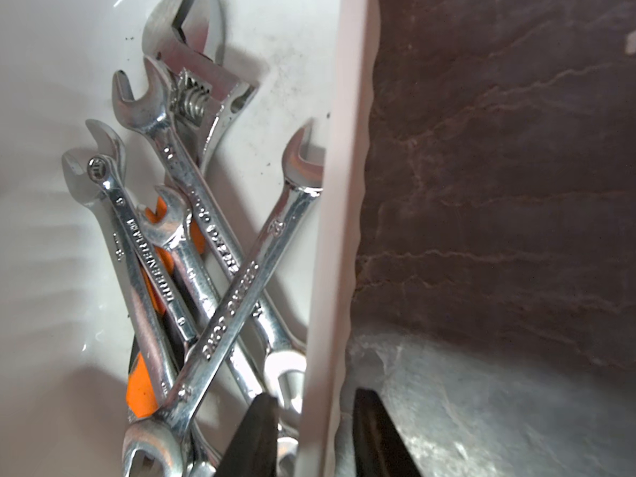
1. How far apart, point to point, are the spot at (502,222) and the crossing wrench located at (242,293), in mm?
97 mm
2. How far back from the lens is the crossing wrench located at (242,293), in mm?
143 mm
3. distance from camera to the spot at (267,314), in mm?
149 mm
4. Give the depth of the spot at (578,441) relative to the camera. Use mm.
120 mm
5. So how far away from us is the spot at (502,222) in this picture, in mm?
122 mm
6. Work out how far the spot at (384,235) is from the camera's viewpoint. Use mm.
136 mm
